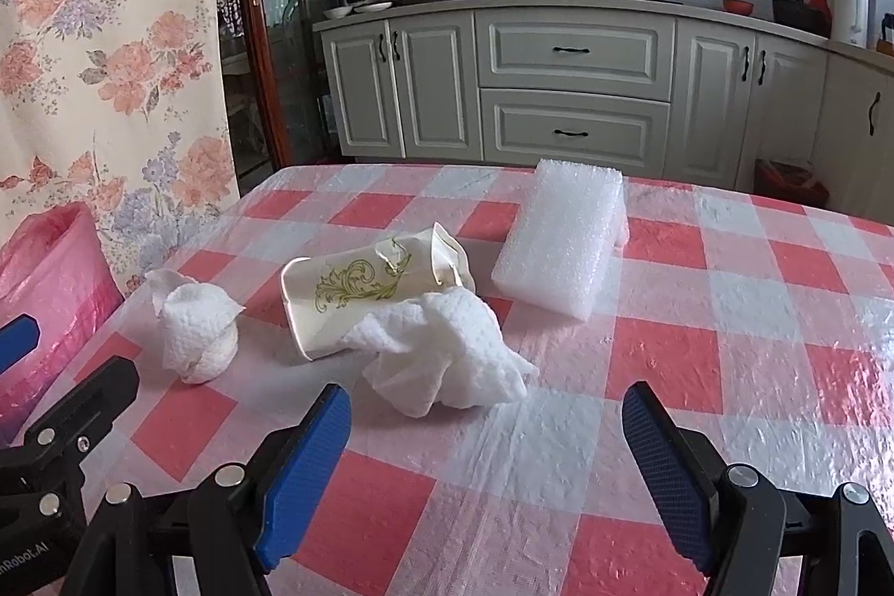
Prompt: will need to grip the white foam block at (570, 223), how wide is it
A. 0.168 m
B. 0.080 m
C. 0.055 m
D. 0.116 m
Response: C

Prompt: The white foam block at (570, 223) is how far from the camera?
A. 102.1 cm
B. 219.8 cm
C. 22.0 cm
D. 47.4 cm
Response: C

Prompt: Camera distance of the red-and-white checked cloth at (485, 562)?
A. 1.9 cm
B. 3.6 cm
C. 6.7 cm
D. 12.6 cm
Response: D

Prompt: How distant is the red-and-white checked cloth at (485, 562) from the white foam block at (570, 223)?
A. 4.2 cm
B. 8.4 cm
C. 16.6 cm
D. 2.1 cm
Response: C

